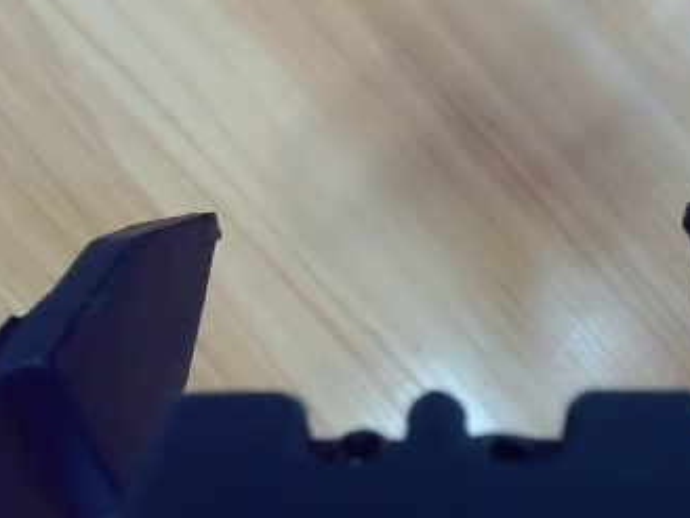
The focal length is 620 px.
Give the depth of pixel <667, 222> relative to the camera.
19.7 cm.
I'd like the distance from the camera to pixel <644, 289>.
20.0 cm.
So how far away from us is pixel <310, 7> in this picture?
22.0 cm.
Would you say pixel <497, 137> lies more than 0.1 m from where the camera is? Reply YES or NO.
YES.
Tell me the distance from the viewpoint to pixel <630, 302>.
20.2 cm.
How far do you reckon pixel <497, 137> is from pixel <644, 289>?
7.2 cm.
